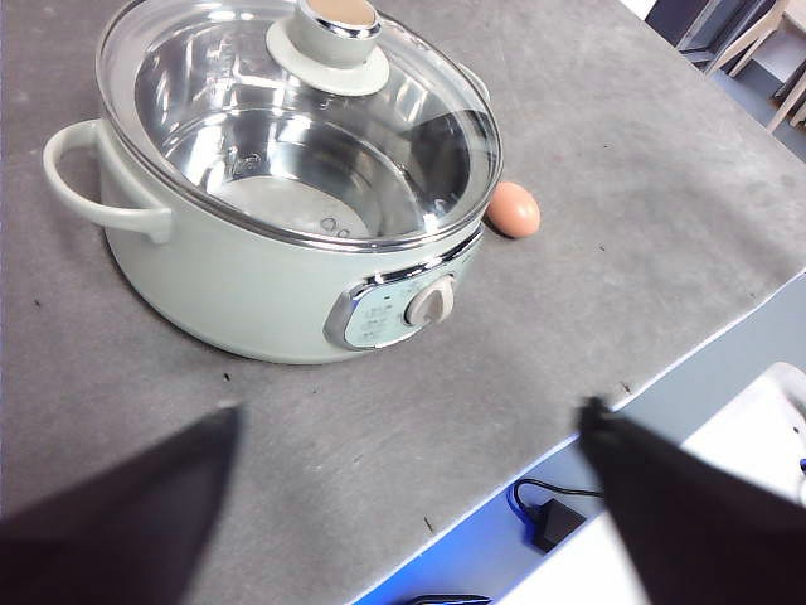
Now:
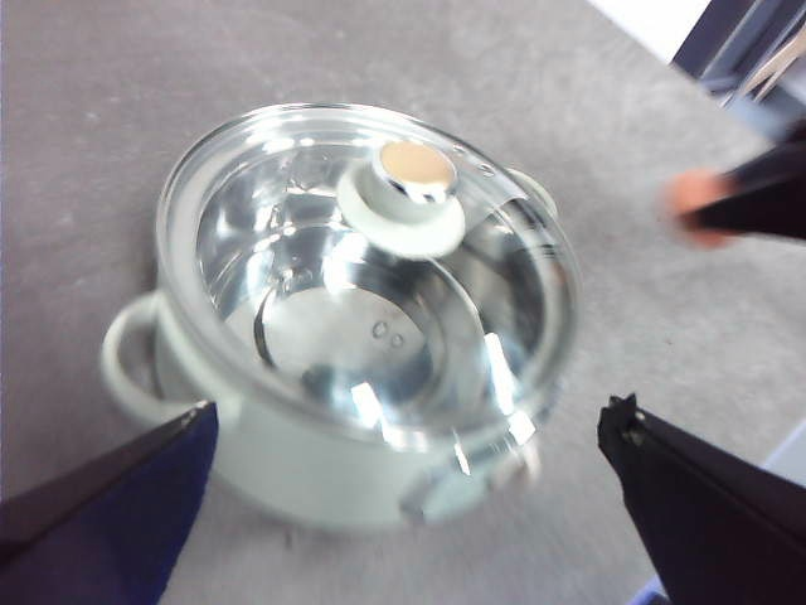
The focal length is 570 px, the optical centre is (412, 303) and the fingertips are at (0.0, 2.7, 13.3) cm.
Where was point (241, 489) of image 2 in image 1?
[179, 323]
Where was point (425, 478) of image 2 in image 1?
[344, 295]
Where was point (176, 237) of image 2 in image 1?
[115, 76]
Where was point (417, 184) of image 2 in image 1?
[342, 23]
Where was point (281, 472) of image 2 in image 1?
[213, 291]
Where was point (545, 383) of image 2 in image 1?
[466, 217]
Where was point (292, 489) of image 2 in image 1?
[225, 312]
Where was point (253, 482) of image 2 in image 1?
[188, 306]
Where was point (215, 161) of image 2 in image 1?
[155, 24]
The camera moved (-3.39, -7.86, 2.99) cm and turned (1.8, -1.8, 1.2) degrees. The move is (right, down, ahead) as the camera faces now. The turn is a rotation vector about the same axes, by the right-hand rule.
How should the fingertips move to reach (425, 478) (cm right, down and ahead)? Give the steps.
Same point in image 1: (344, 295)
Lens distortion: small
With the camera's turn undone = (344, 295) rotated by (-1.8, 1.8, -1.2) degrees = (362, 314)
Parallax in y = 314 - 478 = -164 px
Pixels from centre = 314 - 303 = 11 px
Depth = (focal length * move down - pixels from centre * move ahead) / parallax = (570 * (-7.86) - 11 * 2.99) / (-164) = (-4480.2 - 32.89) / (-164) = -4513.09 / (-164) = 27.5 cm
Right of the camera = (x - centre x) * depth / focal length = (425 - 412) * 27.5 / 570 = 0.6 cm
Down from the camera = (y - centre y) * depth / focal length = (478 - 303) * 27.5 / 570 = 8.4 cm
Offset = (right, down, depth) - fingertips = (0.6, 8.4, 27.5) - (0.0, 2.7, 13.3) = (0.6, 5.7, 14.2) cm
Between the fingers? no
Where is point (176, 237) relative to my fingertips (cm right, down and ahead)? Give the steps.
Same point in image 1: (115, 76)
Lens distortion: small
With the camera's turn undone = (115, 76) rotated by (-1.8, 1.8, -1.2) degrees = (136, 106)
Parallax in y = 106 - 237 = -131 px
Pixels from centre = 106 - 303 = -197 px
Depth = (focal length * move down - pixels from centre * move ahead) / parallax = (570 * (-7.86) - (-197) * 2.99) / (-131) = (-4480.2 - (-589.03)) / (-131) = -3891.17 / (-131) = 29.7 cm
Right of the camera = (x - centre x) * depth / focal length = (176 - 412) * 29.7 / 570 = -12.3 cm
Down from the camera = (y - centre y) * depth / focal length = (237 - 303) * 29.7 / 570 = -3.4 cm
Offset = (right, down, depth) - fingertips = (-12.3, -3.4, 29.7) - (0.0, 2.7, 13.3) = (-12.3, -6.1, 16.4) cm
Between the fingers? no
